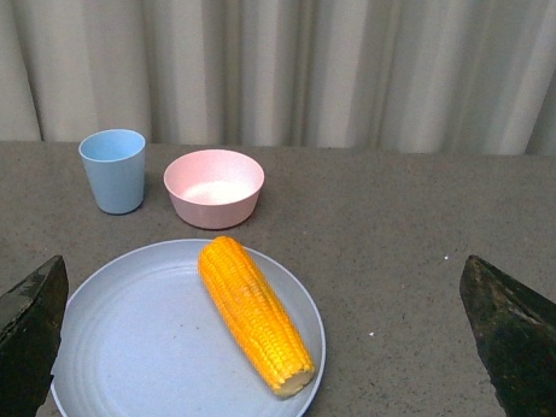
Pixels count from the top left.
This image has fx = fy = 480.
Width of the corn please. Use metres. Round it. 0.05 m
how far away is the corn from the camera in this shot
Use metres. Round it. 0.38 m
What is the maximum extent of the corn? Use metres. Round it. 0.15 m
